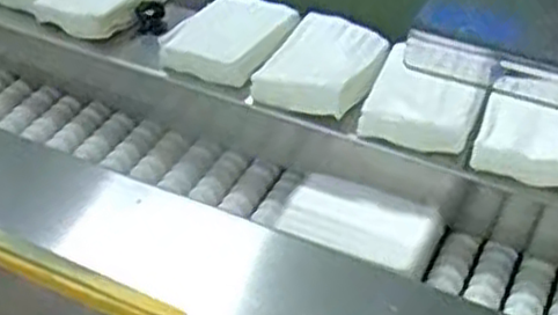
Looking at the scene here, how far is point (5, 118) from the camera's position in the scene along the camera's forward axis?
0.71m

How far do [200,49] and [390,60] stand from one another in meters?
0.15

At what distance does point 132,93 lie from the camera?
2.354 feet

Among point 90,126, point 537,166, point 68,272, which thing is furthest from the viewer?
point 90,126

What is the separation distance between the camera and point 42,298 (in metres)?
1.00

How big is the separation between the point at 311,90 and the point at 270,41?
0.248ft

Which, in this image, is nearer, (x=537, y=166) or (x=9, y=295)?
(x=537, y=166)

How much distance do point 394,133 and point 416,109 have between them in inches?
0.86

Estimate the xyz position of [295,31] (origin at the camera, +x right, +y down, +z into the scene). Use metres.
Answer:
(0.013, -0.098, 0.660)

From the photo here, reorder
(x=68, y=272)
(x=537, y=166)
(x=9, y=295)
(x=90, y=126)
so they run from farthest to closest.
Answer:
(x=9, y=295) > (x=90, y=126) > (x=537, y=166) > (x=68, y=272)

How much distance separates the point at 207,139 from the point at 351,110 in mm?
140

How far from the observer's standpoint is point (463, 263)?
0.60 m

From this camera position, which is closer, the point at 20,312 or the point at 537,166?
the point at 537,166

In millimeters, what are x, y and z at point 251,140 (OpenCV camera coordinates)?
(-22, -14, 684)

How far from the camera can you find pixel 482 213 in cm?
62.7

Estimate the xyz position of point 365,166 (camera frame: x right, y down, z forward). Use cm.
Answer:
(6.4, 0.6, 63.9)

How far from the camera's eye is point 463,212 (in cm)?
62.7

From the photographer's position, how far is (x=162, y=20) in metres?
0.71

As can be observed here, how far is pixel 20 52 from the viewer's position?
0.74m

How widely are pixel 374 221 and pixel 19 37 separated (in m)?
0.36

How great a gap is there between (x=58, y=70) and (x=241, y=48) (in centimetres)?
18.7

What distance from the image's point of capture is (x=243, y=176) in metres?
0.66

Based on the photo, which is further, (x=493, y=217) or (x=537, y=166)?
(x=493, y=217)
